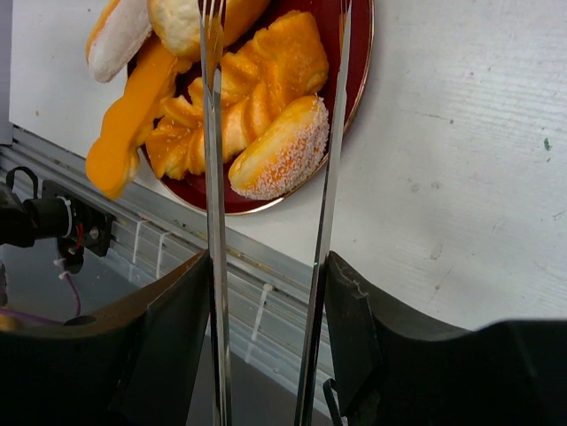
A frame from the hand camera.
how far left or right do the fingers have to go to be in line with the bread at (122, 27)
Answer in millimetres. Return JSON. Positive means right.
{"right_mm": -153}
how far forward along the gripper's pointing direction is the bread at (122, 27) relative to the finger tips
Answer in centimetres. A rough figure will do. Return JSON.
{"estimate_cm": 27}
